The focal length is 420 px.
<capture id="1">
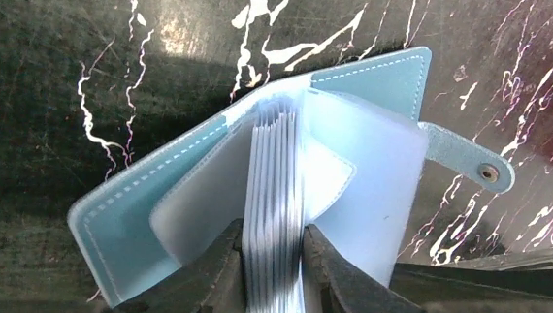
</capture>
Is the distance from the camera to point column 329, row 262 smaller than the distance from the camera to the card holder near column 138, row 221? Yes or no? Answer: Yes
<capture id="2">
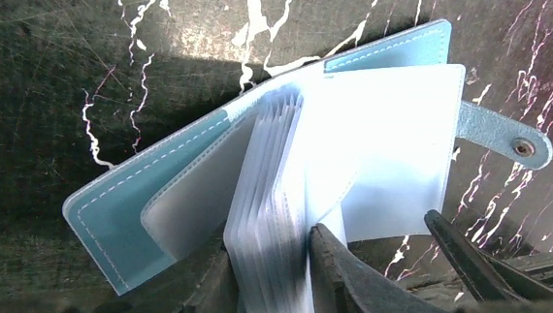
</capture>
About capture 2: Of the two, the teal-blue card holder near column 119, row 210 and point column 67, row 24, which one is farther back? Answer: The teal-blue card holder near column 119, row 210
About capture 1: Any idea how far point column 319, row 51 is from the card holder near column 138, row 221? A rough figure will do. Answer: 9 cm
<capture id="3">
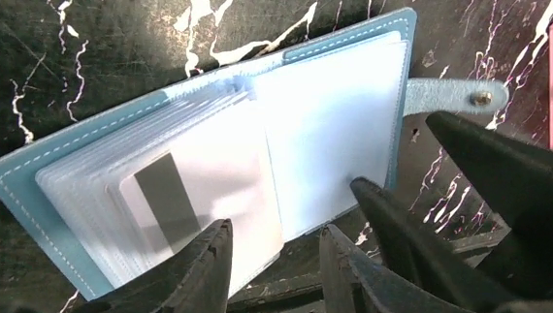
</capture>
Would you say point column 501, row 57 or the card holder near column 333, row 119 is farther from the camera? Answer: Point column 501, row 57
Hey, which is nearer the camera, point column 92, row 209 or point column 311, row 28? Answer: Point column 92, row 209
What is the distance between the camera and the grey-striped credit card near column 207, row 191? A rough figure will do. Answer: 15 cm
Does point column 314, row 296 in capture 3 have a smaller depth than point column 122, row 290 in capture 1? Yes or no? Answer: No
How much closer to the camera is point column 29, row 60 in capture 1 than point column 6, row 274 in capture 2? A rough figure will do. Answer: 3 cm
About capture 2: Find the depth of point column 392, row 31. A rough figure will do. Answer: 17 cm
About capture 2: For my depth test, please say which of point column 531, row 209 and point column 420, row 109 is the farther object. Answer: Point column 531, row 209
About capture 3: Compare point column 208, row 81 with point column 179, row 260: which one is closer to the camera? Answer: Point column 179, row 260
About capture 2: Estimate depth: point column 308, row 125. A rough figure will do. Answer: 15 cm
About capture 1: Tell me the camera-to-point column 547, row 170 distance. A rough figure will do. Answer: 33 cm
